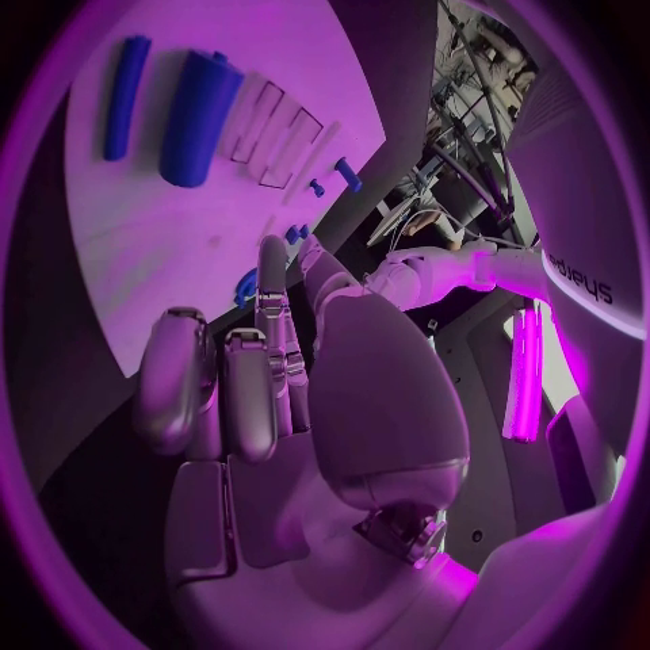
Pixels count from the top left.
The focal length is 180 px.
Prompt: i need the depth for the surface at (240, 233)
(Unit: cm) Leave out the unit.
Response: 20.7

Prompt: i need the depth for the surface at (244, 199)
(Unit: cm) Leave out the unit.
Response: 16.7

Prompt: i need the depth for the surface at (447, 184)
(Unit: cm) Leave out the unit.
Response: 108.4

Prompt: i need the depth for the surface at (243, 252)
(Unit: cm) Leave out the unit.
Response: 24.6

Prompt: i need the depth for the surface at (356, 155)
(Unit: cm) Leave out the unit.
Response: 24.4

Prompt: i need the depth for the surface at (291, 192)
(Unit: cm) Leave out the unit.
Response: 21.5

